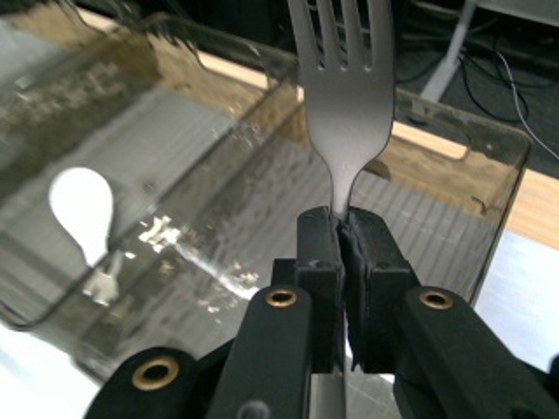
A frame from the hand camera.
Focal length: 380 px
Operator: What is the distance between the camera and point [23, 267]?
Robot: Around 29.1 centimeters
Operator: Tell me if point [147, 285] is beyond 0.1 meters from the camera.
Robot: Yes
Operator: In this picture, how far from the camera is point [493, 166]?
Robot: Around 26.8 centimeters
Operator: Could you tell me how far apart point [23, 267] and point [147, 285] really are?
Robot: Around 13.3 centimeters
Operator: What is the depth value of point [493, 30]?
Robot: Around 148.8 centimeters
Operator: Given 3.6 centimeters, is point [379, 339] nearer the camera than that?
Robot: No
